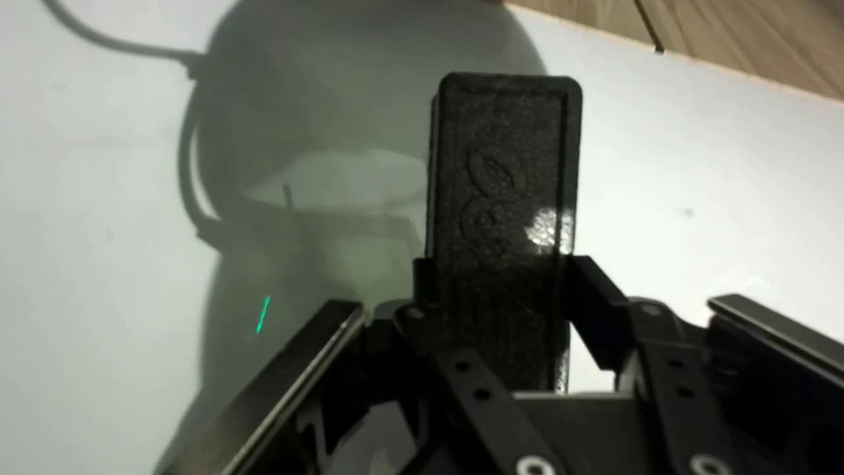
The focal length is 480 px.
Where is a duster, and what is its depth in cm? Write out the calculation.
Pixel: (507, 198)
Endpoints: (426, 227), (574, 235)
Span in pixels = √((574 − 426)² + (235 − 227)²) = 148 px
Actual span ≈ 5.1 cm
Depth = focal length × actual span / span in pixels = 480 × 5.1 / 148 = 16.5 cm
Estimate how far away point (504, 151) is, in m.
0.166
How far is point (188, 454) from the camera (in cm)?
7.9
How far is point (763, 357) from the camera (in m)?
0.108
